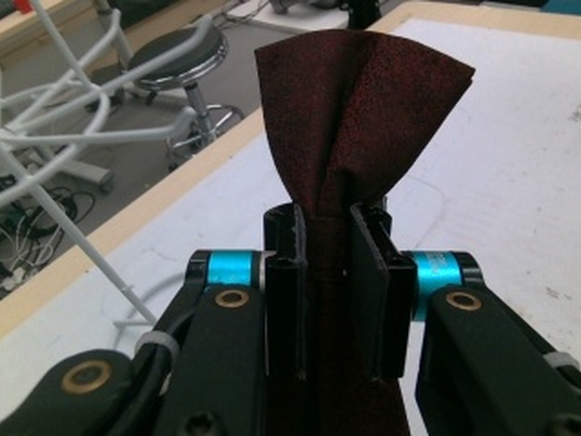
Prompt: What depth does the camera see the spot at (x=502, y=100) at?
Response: 0.45 m

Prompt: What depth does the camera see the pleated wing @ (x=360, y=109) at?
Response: 0.09 m

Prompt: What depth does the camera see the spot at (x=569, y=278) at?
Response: 0.29 m

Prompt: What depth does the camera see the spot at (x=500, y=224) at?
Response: 0.34 m

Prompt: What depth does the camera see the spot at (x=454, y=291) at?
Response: 0.07 m

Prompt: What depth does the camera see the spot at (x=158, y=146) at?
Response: 1.72 m

